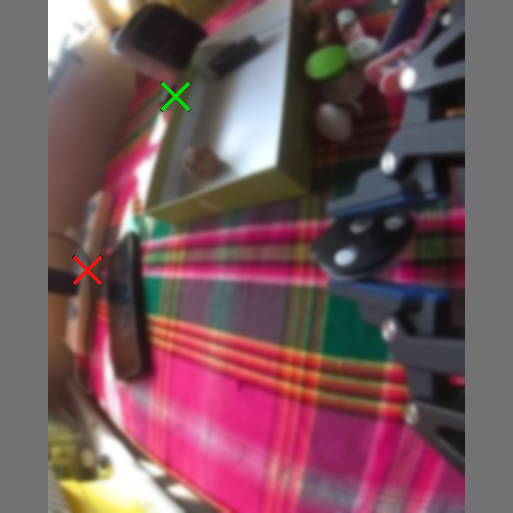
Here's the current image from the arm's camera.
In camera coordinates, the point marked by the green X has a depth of 35.4 cm.
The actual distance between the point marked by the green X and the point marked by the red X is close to 29.1 cm.
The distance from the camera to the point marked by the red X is 36.5 cm.
